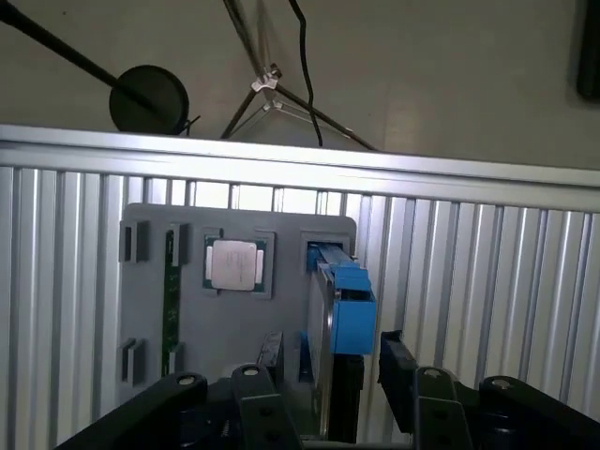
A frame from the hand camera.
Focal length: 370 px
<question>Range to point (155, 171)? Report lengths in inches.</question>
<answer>13.1 inches</answer>
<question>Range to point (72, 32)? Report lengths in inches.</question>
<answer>44.4 inches</answer>
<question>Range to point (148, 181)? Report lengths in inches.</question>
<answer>13.3 inches</answer>
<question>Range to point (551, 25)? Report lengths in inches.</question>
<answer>43.7 inches</answer>
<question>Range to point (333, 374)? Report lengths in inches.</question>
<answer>7.2 inches</answer>
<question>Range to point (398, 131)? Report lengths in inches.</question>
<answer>43.8 inches</answer>
